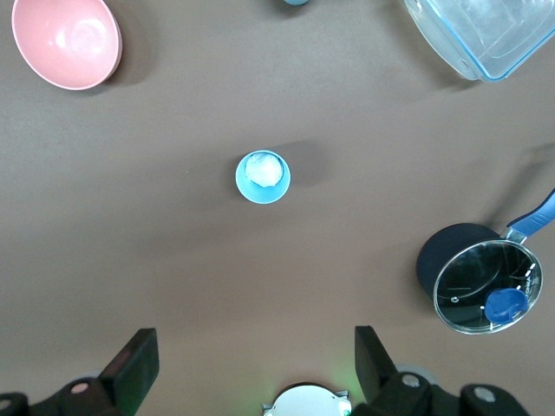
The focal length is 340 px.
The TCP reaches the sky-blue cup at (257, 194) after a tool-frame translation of twenty-one millimetres left, forty millimetres up and three hundred eighty-one millimetres forward.
